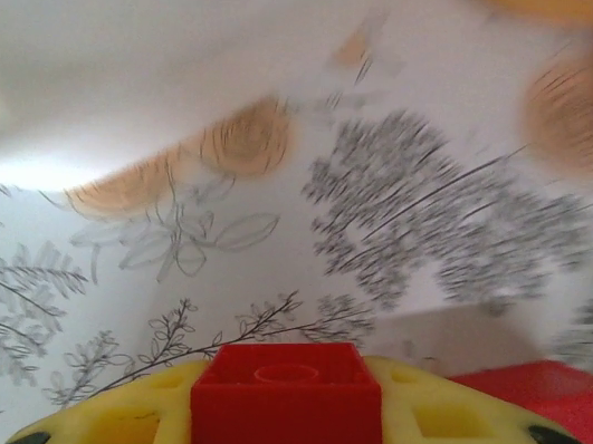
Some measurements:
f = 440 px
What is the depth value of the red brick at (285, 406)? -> 2.8 inches
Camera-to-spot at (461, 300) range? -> 5.2 inches
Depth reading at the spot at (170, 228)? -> 5.3 inches
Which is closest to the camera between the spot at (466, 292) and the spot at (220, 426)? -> the spot at (220, 426)
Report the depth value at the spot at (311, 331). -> 5.1 inches
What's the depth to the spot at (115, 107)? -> 5.3 inches
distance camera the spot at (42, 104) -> 5.3 inches
